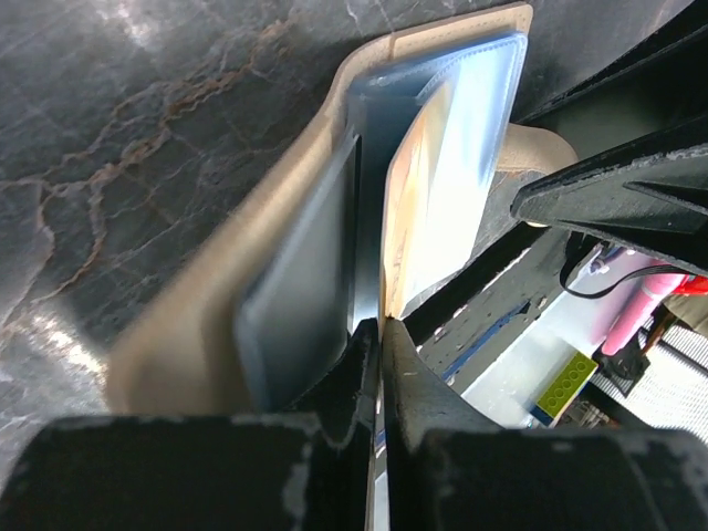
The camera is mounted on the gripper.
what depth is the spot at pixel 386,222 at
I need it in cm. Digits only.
12.6
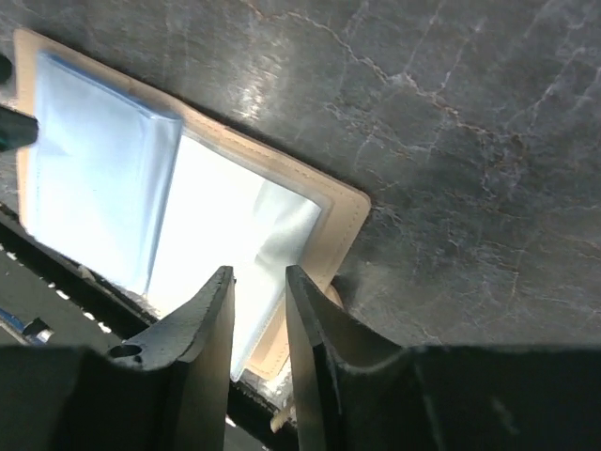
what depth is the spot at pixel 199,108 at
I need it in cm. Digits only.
14.9
